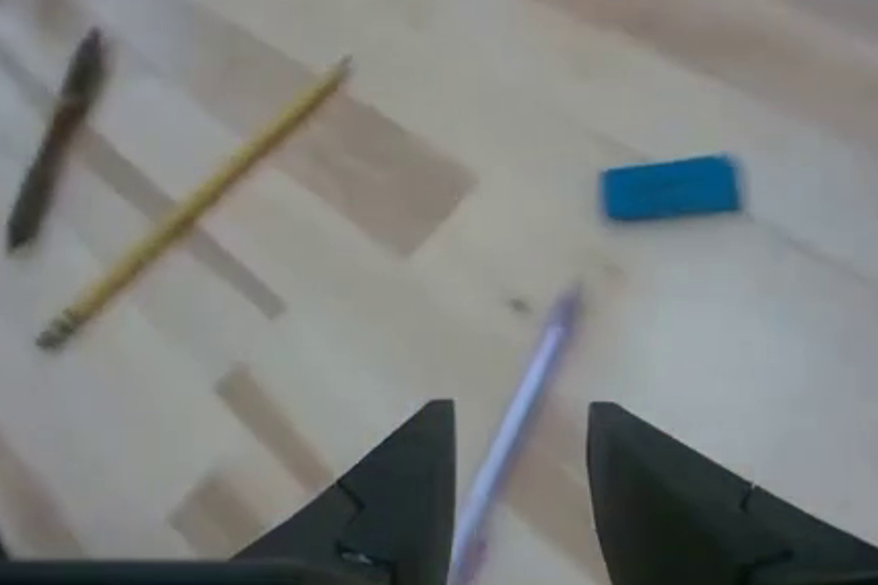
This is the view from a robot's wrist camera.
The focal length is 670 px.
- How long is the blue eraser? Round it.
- approx. 2 in
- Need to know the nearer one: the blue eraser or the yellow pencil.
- the blue eraser
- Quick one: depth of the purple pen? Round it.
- approx. 9 in
